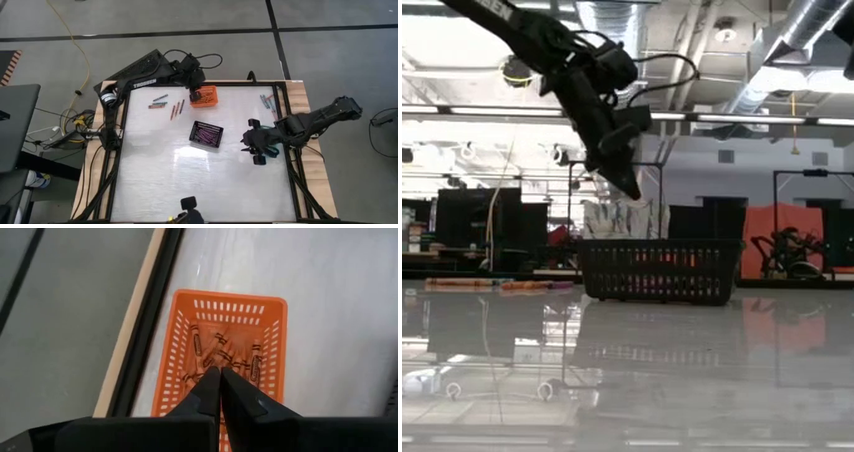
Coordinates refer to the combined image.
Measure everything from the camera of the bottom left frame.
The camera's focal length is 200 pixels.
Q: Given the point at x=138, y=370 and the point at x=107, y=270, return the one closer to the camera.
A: point at x=138, y=370
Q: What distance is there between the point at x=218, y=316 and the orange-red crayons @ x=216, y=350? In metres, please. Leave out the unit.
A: 0.041
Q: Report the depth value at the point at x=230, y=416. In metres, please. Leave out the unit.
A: 0.082
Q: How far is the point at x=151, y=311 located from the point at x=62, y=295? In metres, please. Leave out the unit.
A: 1.063
